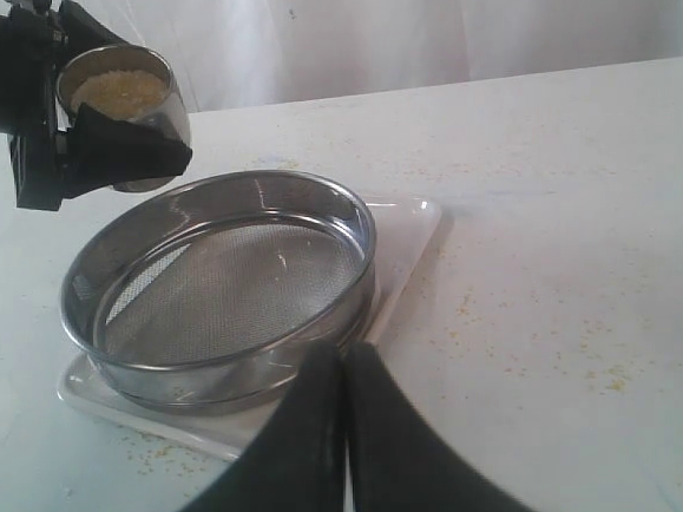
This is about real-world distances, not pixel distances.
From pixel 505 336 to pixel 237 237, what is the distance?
0.230 meters

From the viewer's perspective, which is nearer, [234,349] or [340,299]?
[340,299]

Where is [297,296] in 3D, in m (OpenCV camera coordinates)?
(-0.031, 0.029, 0.409)

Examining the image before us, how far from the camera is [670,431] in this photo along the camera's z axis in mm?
286

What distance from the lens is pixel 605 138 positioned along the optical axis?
517 millimetres

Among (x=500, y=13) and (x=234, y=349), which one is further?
(x=500, y=13)

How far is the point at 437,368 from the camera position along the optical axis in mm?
340

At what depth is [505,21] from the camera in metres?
0.698

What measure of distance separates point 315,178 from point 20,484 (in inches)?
10.42

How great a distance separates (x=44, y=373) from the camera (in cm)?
39.9

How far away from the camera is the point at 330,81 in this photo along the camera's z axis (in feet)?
2.558

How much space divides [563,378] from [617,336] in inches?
1.78

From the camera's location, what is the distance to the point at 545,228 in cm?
43.0

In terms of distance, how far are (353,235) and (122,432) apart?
197 mm

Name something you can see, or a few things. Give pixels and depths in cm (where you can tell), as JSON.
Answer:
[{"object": "worktop", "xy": [569, 269], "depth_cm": 38.9}, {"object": "sieve", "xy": [222, 365], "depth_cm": 30.1}, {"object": "cup", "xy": [158, 104]}]

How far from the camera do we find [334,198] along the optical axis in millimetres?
426

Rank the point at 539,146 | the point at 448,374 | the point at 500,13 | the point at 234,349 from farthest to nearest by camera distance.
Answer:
the point at 500,13 → the point at 539,146 → the point at 234,349 → the point at 448,374

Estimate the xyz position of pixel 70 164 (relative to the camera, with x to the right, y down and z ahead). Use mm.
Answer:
(-142, -48, 303)
